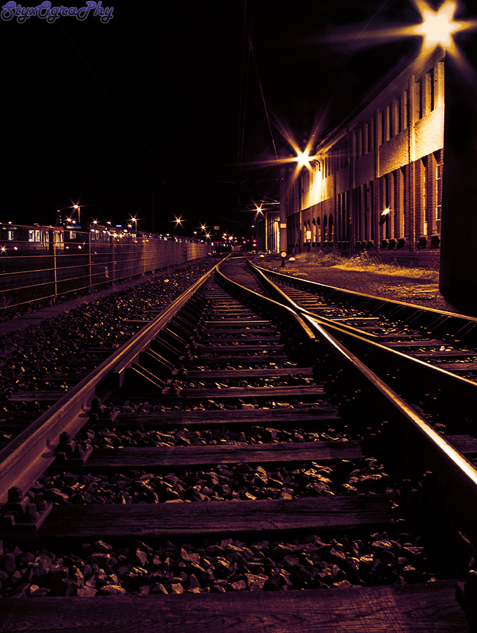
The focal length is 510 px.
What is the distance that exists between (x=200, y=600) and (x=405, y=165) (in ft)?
75.9

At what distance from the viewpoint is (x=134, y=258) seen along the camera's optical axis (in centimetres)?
2123

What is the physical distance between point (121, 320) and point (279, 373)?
190 inches

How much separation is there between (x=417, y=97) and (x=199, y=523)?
2333 cm

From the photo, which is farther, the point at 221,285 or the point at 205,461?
the point at 221,285

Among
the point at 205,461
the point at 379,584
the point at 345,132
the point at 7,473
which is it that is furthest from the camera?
the point at 345,132

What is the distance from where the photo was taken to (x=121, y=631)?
60.3 inches

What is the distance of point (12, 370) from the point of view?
5531 millimetres

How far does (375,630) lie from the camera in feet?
5.04

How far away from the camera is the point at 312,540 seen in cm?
213

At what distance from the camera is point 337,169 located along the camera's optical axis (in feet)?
118

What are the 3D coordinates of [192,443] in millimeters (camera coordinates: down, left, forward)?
(810, 293, 3271)

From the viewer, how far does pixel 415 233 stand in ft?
68.2

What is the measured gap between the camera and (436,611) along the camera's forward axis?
1612mm

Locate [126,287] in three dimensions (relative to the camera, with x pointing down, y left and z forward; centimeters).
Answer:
(-96, 366, 1667)

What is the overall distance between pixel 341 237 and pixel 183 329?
1113 inches

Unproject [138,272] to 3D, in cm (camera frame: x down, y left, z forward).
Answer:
(-191, 433, 2227)

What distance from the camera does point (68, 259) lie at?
91.0ft

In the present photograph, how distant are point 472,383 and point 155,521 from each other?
2.51 metres

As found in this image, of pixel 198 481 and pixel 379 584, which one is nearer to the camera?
pixel 379 584

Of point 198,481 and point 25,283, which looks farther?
point 25,283

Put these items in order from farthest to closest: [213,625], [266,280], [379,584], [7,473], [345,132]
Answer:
[345,132] → [266,280] → [7,473] → [379,584] → [213,625]

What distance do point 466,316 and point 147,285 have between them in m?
12.3
